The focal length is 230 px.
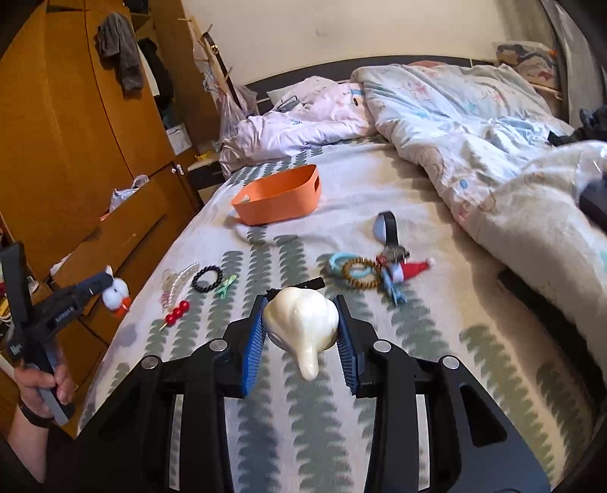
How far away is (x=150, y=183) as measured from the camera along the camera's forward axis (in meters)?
1.06

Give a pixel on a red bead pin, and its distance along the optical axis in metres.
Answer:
[176, 313], 0.341 metres

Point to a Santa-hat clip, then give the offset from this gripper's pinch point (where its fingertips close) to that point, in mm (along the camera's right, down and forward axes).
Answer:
(412, 269), offset (143, -3, 147)

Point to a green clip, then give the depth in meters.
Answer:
[226,285], 0.378 meters

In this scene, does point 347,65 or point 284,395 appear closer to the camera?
point 284,395

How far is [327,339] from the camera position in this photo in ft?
0.31

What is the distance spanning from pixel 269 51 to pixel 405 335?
183.7 cm

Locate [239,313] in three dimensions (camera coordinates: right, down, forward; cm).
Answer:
(-8.7, 10.1, 32.4)

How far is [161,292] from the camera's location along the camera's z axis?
1.333 ft

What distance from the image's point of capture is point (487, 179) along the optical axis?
0.972ft

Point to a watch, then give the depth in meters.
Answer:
(391,237), 0.351 meters

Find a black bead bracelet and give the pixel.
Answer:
(207, 279)

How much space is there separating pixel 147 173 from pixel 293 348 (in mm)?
1566

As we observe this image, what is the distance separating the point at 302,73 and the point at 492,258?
1.62m

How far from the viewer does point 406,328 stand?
223mm

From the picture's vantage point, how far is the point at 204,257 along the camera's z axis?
470mm

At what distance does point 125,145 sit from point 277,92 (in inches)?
39.55

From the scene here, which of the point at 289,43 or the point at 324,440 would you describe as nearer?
the point at 324,440

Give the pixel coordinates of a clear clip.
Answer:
(176,281)

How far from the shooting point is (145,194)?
1024 mm

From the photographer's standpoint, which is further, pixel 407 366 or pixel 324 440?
pixel 324 440

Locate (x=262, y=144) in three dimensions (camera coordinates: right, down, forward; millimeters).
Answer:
(-150, -397, 877)

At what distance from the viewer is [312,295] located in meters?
0.10
